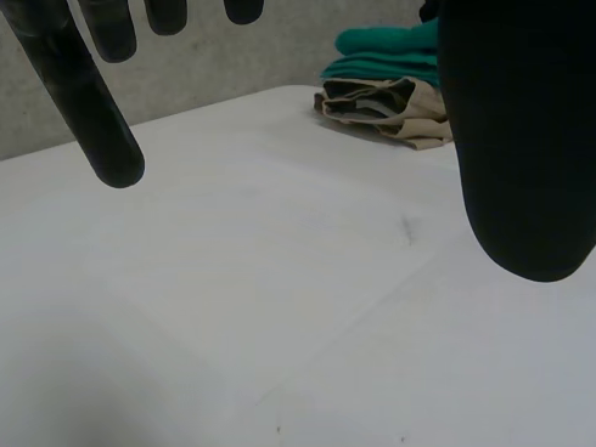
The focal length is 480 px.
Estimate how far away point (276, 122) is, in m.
0.729
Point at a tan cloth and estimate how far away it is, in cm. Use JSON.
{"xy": [405, 107], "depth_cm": 57.3}
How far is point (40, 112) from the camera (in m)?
0.664
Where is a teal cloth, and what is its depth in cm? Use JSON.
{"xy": [375, 52], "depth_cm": 61.8}
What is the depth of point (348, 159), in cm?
56.5
